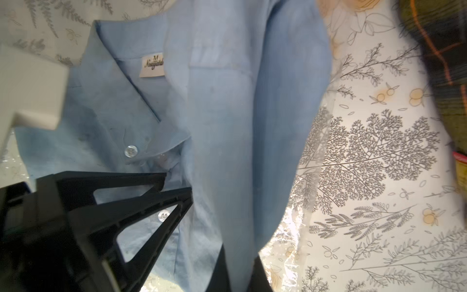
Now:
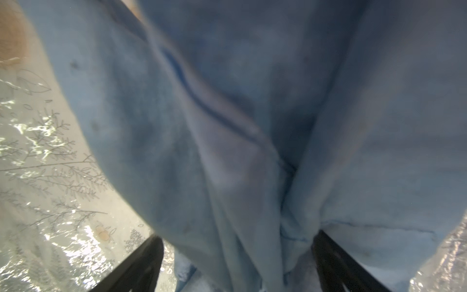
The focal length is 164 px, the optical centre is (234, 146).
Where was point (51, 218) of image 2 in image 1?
hidden
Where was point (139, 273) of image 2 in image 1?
on the gripper
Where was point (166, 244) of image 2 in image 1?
hidden
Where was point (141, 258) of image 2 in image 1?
on the gripper
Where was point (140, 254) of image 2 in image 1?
on the gripper
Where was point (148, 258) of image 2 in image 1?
on the gripper
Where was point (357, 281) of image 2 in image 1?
on the gripper
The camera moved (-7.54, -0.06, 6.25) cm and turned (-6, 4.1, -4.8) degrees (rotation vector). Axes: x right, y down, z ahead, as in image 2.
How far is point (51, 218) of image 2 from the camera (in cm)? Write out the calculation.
Same point in image 1: hidden, so can't triangulate
Depth ~ 15.9 cm
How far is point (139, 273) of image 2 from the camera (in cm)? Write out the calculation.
Same point in image 1: it moves with the camera, so can't triangulate
Depth ~ 7.9 cm
